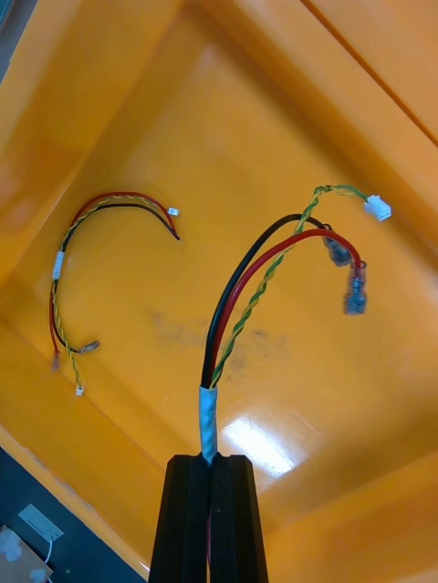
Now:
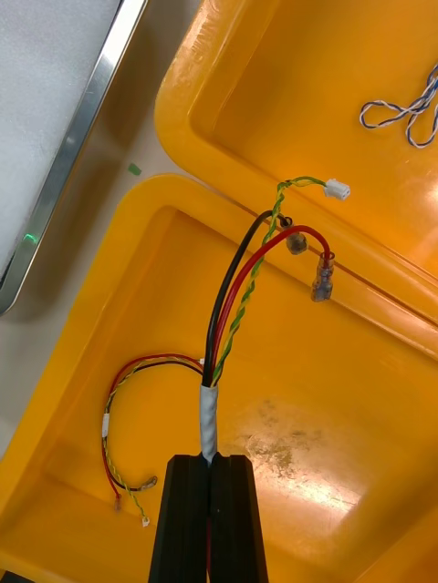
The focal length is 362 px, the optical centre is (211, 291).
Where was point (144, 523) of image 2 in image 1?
[78, 391]
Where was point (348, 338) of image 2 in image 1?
[348, 223]
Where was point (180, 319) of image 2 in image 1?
[159, 152]
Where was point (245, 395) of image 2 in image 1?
[210, 268]
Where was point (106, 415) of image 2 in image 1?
[60, 254]
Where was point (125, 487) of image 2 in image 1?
[66, 345]
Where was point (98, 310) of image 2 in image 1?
[41, 54]
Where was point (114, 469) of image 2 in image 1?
[59, 321]
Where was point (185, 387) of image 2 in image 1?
[148, 241]
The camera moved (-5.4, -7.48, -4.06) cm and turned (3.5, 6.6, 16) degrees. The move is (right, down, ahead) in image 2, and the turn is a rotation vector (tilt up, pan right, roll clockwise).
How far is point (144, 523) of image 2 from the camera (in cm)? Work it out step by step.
Same point in image 1: (78, 391)
Lens distortion: small
Without the rotation = (78, 391) rotated by (-3.5, -6.6, -16) degrees = (64, 462)
Parallax in x = 64 - 144 = -80 px
Pixels from centre = 64 - 211 = -147 px
Depth = (focal length × move right - pixels from centre × move ahead) / parallax = (362 × (-5.4) - (-147) × (-4.06)) / (-80) = (-1954.8 - 596.82) / (-80) = -2551.62 / (-80) = 31.9 cm
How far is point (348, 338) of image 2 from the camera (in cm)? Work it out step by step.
Same point in image 1: (348, 223)
Lens distortion: small
Without the rotation = (348, 223) rotated by (-3.5, -6.6, -16) degrees = (282, 219)
Parallax in y = 219 - 338 = -119 px
Pixels from centre = 219 - 291 = -72 px
Depth = (focal length × move down - pixels from centre × move ahead) / parallax = (362 × (-7.48) - (-72) × (-4.06)) / (-119) = (-2707.76 - 292.32) / (-119) = -3000.08 / (-119) = 25.2 cm
